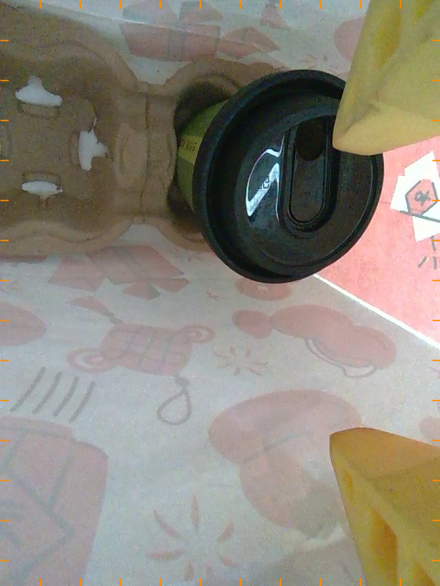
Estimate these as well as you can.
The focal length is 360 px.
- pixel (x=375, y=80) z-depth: 6.9 cm
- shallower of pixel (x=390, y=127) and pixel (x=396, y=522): pixel (x=396, y=522)
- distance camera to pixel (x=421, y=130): 8.3 cm
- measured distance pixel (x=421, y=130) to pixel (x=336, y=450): 7.8 cm
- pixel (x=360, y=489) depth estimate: 7.3 cm
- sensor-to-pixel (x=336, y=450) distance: 8.5 cm
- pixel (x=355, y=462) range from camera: 7.7 cm
